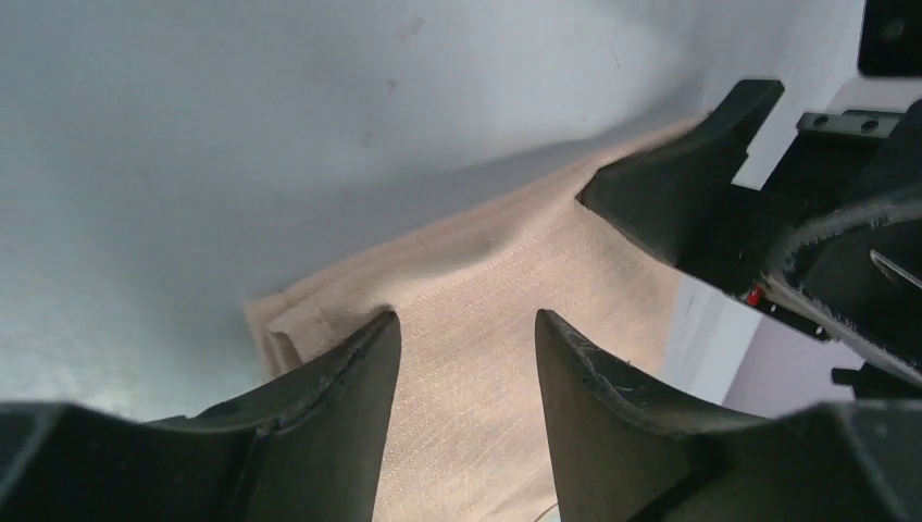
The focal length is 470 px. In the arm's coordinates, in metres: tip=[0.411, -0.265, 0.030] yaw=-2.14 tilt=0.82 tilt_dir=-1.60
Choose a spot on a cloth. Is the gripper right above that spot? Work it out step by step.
Cloth: at (526, 255)
Going straight down, the gripper lands at: (426, 298)
Offset right in the image ≈ 0.052 m
Offset up in the image ≈ -0.001 m
Image right, in the arm's axes = (cos(yaw), sin(yaw)) = (cos(-2.14), sin(-2.14)) = (-0.539, -0.842)
Image up, in the arm's axes = (-sin(yaw), cos(yaw)) = (0.842, -0.539)
Move = offset right × image right + offset up × image up = 0.052 × (-0.539, -0.842) + (-0.001) × (0.842, -0.539) = (-0.029, -0.043) m
Target = tip + move = (0.411, -0.265) + (-0.029, -0.043) = (0.382, -0.308) m
Length of the move = √((-0.029)² + (-0.043)²) = 0.052 m
Lined up (within 0.02 m)? 0.052 ≥ 0.02, so no
